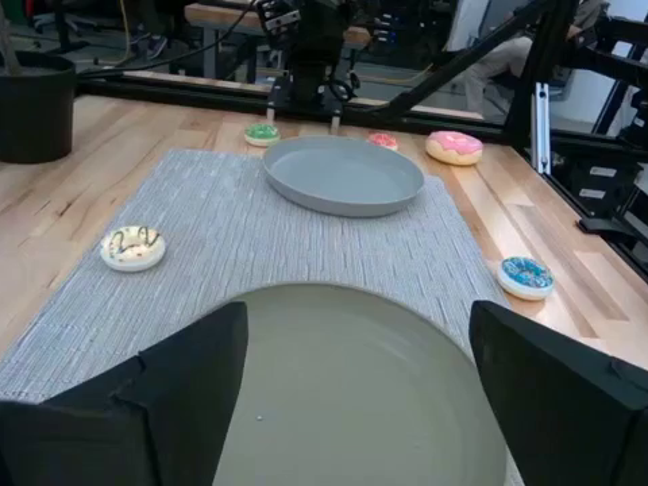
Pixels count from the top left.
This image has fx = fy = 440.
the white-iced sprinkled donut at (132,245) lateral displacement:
16.5 cm to the left
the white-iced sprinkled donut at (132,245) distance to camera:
35.2 cm
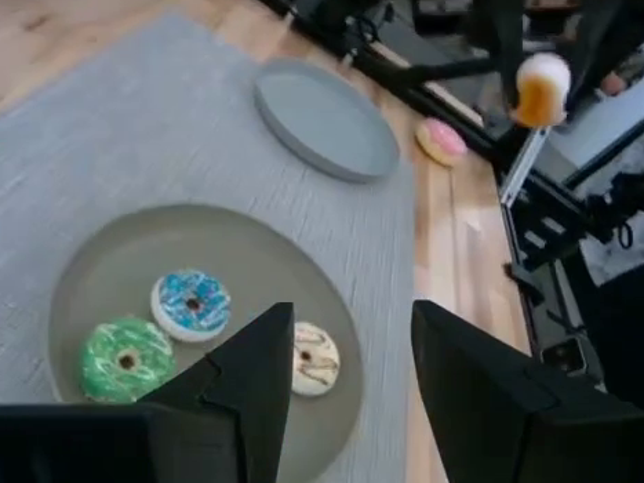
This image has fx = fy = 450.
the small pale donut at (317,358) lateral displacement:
1.0 cm to the left
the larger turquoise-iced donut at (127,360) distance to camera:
23.4 cm
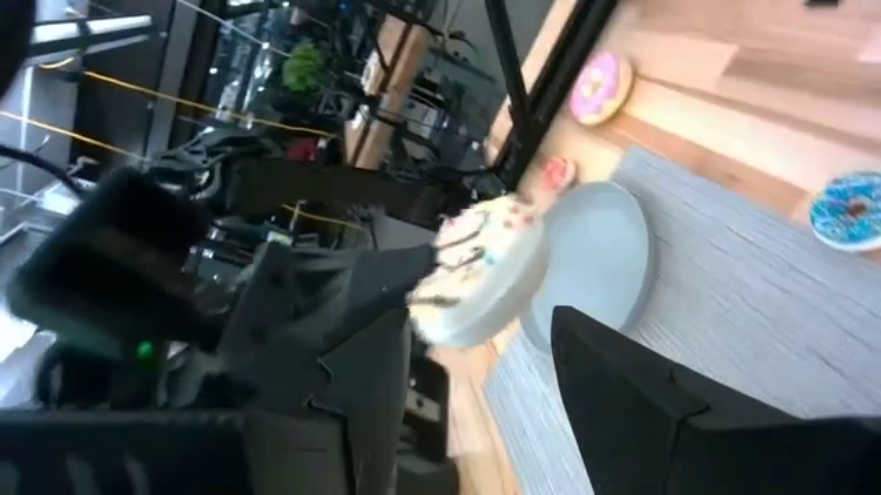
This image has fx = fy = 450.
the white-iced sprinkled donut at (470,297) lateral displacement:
0.4 cm to the left
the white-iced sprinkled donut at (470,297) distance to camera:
10.9 cm
